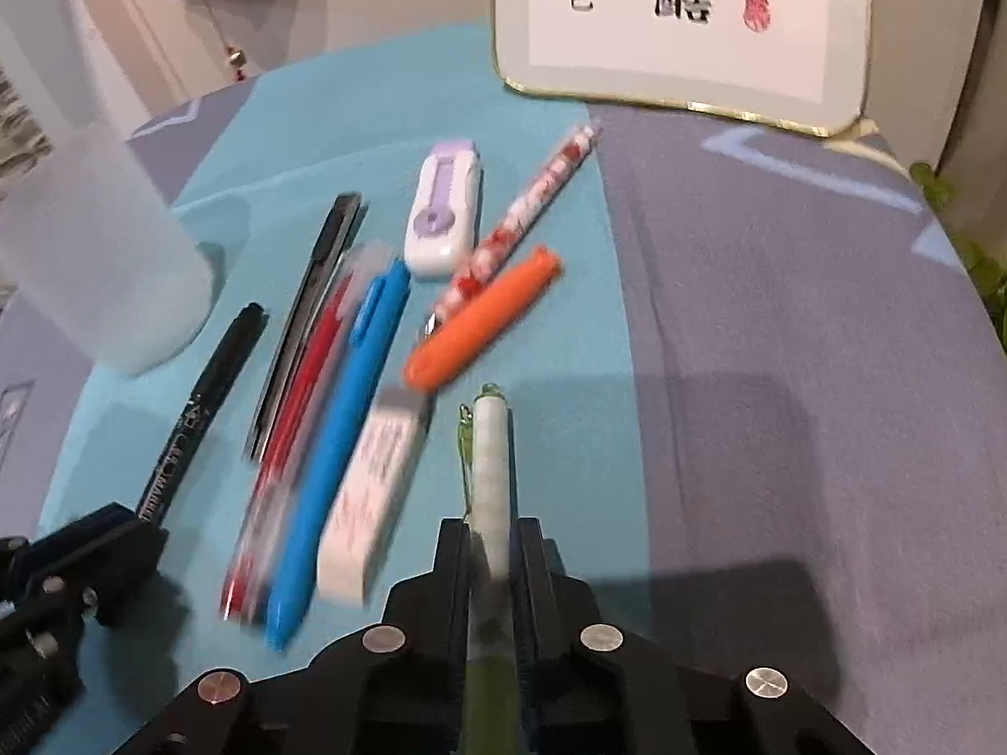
To bring the slim black pen at (x=307, y=314) toward the slim green-and-white pen at (x=492, y=471), should the gripper drag it leftward in the image?
A: no B: yes
=> A
From the middle of the image, which direction, left or right, should a sideways sweep go so that it meets the blue retractable pen at (x=338, y=443) on its way to the border?
A: right B: left
=> B
If the blue retractable pen at (x=338, y=443) and the red-and-white patterned pen at (x=536, y=200) exchange spots in this image, where does the red-and-white patterned pen at (x=536, y=200) sit relative to the blue retractable pen at (x=338, y=443), left or right?
A: left B: right
=> A
If you cropped inward from the left edge of this photo, which would be cut off first, the slim green-and-white pen at (x=492, y=471) or the slim black pen at (x=307, y=314)?
A: the slim green-and-white pen B: the slim black pen
=> B
